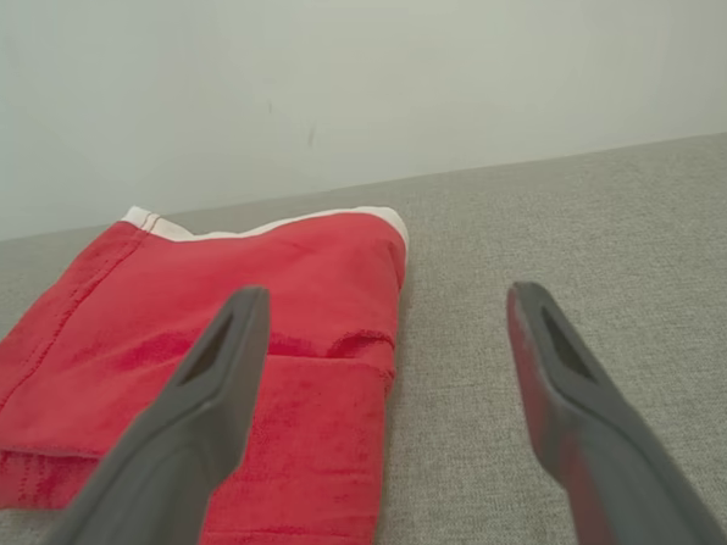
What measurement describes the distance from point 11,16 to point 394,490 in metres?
0.607

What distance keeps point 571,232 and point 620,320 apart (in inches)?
3.31

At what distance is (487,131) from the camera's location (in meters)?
0.589

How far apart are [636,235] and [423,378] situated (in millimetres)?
149

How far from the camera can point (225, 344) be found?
9.5 cm

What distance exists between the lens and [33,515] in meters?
0.230

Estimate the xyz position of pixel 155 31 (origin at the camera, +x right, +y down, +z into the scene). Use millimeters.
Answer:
(-195, -229, 581)

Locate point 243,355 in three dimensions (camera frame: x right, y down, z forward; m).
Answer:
(-0.018, 0.013, 0.094)

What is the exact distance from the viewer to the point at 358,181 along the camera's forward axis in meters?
0.629

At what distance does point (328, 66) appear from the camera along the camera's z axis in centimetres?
57.8

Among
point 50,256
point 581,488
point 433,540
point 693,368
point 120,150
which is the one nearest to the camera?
point 581,488

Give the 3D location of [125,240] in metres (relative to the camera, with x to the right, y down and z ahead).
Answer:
(-0.118, -0.016, 0.308)

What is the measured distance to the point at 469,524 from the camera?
7.45 inches

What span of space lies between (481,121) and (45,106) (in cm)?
44.1

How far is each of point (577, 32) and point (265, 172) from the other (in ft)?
1.102

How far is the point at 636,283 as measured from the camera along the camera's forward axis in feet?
0.893

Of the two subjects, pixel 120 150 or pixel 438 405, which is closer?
pixel 438 405

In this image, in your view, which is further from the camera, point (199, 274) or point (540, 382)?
point (199, 274)

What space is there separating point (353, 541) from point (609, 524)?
5.01 inches

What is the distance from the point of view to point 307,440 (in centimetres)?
19.5

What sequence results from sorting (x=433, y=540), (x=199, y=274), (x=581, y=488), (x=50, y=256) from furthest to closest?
(x=50, y=256) → (x=199, y=274) → (x=433, y=540) → (x=581, y=488)

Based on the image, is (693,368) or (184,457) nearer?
(184,457)

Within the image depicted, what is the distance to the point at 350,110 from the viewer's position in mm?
595
